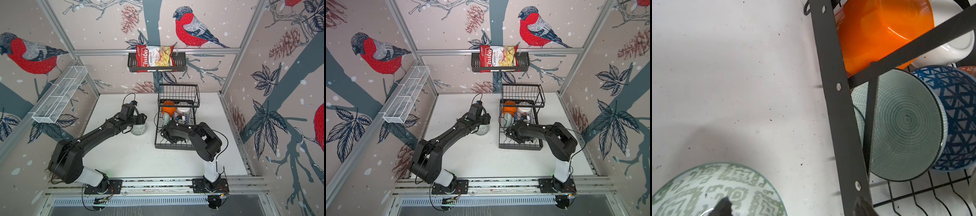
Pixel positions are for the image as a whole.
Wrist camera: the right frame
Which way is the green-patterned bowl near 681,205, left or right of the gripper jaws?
Left.
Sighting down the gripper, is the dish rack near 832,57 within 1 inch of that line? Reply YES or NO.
NO.
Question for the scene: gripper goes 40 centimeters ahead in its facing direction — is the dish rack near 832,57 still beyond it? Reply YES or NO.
NO.
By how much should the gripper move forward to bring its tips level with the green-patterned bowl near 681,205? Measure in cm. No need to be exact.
6 centimeters.
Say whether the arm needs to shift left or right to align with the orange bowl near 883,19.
Right.
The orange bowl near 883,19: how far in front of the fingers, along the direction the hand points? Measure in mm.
156 millimeters.
